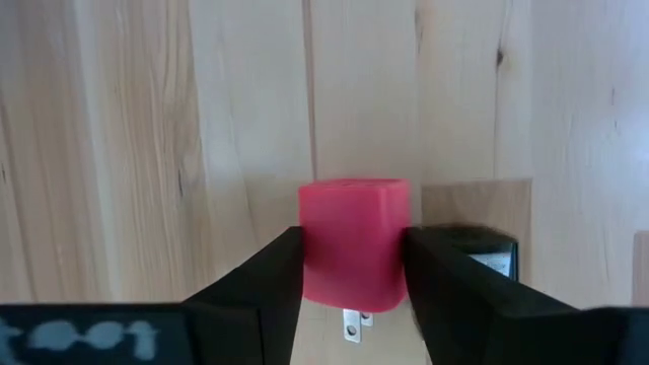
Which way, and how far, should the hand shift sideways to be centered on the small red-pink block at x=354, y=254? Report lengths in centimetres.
left 0.2
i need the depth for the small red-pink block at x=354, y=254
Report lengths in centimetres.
9.8
